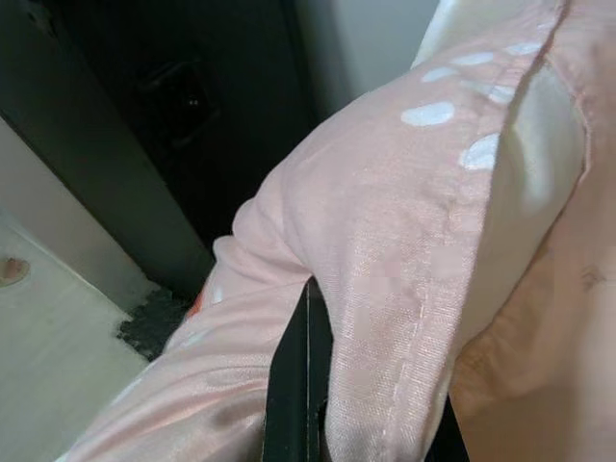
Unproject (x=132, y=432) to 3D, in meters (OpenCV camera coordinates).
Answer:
(-0.049, 0.057, 0.108)

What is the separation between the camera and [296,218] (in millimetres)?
102

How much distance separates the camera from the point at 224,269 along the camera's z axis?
170mm

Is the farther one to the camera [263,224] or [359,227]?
[263,224]

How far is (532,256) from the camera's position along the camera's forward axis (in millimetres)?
124

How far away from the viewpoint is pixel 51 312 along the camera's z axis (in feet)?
3.02

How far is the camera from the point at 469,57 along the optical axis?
0.439ft

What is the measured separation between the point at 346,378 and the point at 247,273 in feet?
0.31

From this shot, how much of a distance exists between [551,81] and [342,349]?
0.379ft

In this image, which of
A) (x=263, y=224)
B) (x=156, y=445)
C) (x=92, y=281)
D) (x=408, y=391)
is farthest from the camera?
(x=92, y=281)

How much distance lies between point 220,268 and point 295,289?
0.193 feet

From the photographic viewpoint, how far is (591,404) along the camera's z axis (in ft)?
0.42

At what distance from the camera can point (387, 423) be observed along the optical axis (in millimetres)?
60

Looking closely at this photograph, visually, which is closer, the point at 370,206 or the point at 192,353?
the point at 370,206

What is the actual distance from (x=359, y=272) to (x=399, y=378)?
0.02 metres

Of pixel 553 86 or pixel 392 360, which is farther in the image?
pixel 553 86

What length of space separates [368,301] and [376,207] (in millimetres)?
21

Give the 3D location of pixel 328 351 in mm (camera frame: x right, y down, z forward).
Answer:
(4, 23, 73)

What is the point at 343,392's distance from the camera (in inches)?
2.49

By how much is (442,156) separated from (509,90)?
41 mm

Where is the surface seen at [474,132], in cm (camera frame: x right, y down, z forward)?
(3.8, -2.2, 9.0)

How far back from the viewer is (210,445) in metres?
0.09

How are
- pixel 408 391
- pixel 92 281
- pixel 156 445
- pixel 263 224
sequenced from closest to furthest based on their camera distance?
pixel 408 391
pixel 156 445
pixel 263 224
pixel 92 281
